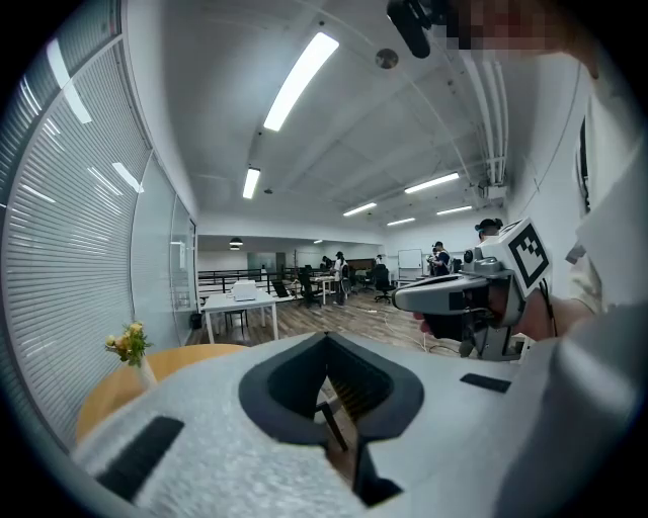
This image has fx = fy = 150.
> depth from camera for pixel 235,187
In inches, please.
147.0 inches
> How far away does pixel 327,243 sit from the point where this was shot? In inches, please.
247.4 inches
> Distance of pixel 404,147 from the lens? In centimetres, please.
271.4 centimetres
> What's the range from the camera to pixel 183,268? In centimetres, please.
231.8 centimetres
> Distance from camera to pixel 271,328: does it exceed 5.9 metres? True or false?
False
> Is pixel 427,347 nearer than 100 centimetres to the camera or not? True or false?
False
